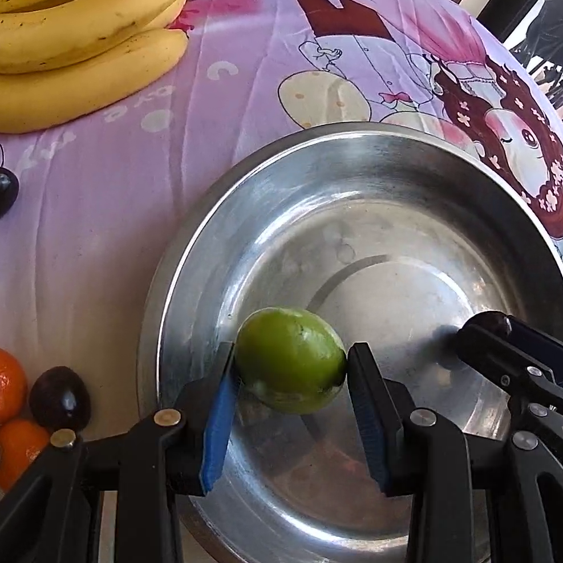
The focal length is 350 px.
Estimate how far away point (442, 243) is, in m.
0.191
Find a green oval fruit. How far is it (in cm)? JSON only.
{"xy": [290, 356], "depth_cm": 10.3}
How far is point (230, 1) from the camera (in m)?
0.232
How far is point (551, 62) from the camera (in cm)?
71.6
